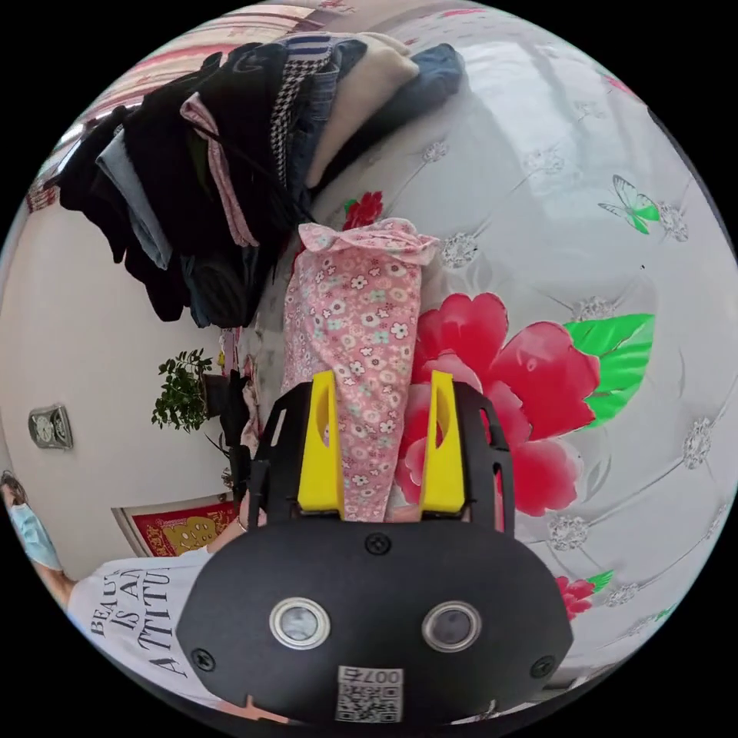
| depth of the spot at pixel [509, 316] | 13.9 centimetres. |
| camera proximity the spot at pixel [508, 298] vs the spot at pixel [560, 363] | The spot at pixel [560, 363]. |
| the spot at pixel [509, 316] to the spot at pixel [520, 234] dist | 7.0 centimetres. |
